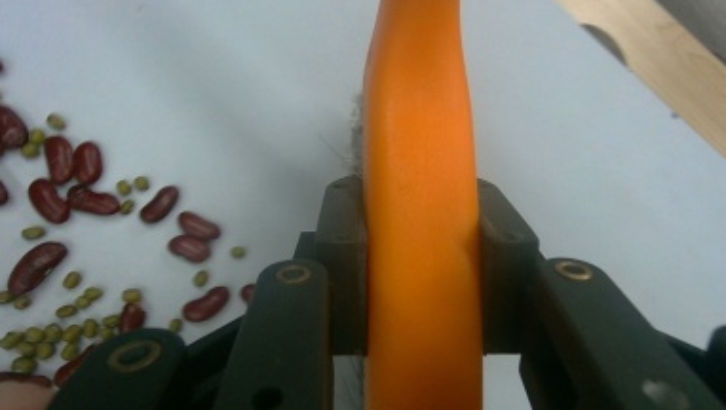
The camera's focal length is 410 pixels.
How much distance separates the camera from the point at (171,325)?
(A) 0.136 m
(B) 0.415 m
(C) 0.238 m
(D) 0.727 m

(A) 0.136 m

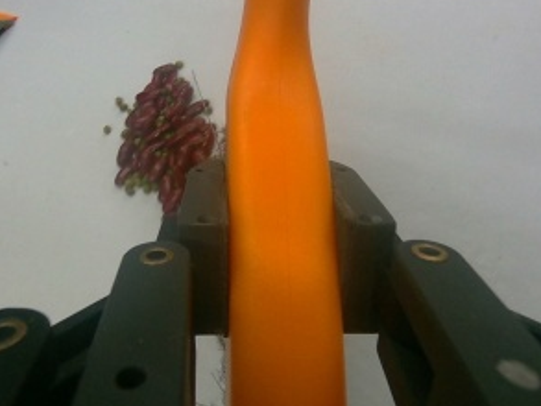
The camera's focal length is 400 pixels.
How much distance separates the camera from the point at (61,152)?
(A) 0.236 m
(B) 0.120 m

(A) 0.236 m

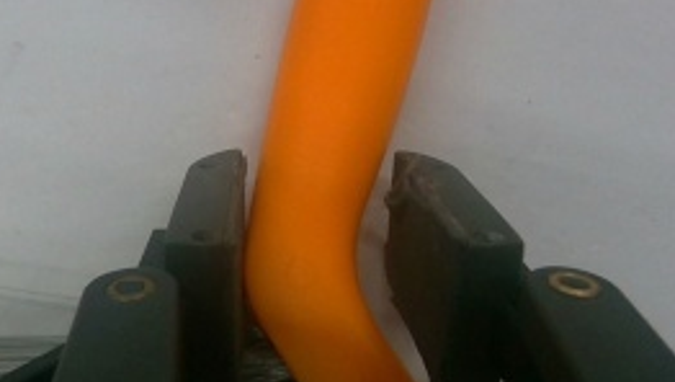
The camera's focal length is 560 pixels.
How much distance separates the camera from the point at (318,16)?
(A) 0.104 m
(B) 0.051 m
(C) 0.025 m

(A) 0.104 m

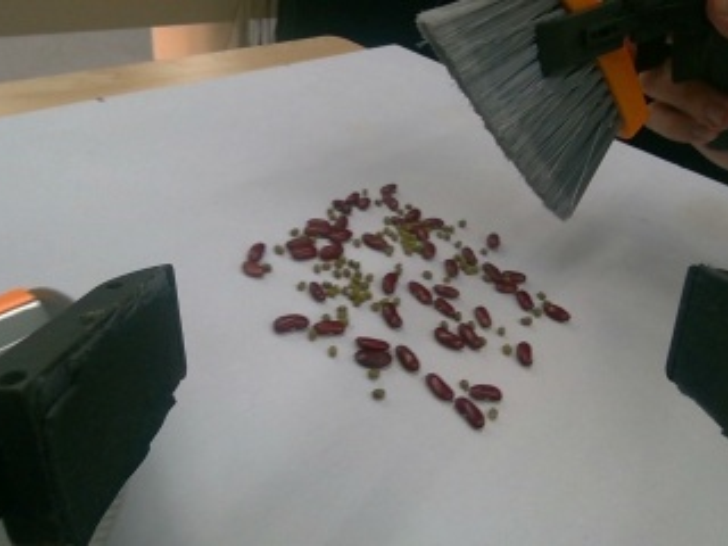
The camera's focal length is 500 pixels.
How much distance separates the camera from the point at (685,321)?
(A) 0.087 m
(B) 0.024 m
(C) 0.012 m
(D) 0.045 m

(A) 0.087 m

